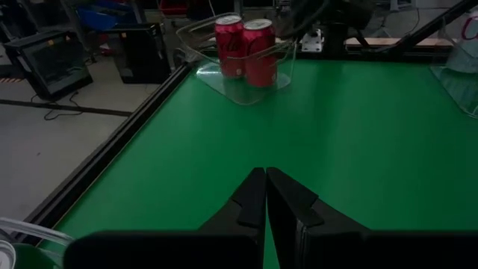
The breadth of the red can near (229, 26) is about 0.052 meters.
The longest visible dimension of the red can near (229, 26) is 0.116 meters.
